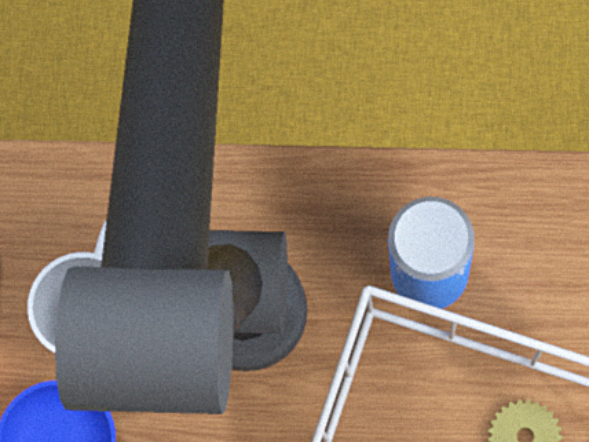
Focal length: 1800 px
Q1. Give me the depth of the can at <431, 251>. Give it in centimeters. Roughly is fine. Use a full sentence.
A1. Judging by eye, the can at <431, 251> is 110 centimetres from the camera.

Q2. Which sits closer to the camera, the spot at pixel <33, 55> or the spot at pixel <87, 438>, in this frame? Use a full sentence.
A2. Of the spot at pixel <33, 55> and the spot at pixel <87, 438>, nearest the camera position is the spot at pixel <87, 438>.

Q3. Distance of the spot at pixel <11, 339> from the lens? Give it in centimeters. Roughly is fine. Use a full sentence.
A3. The camera sees the spot at pixel <11, 339> at a depth of 125 centimetres.

